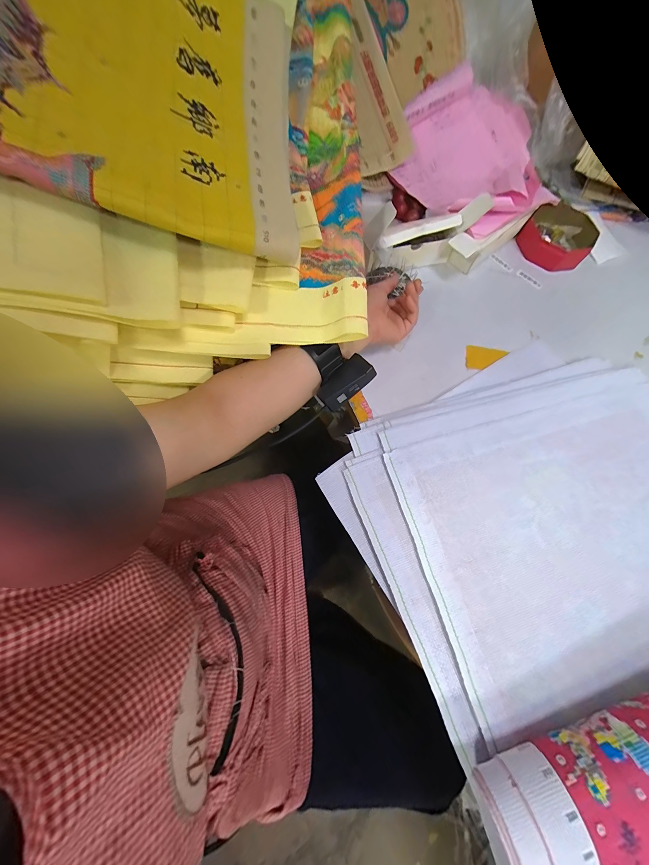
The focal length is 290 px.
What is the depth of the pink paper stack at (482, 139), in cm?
50.0
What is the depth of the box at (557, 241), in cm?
50.1
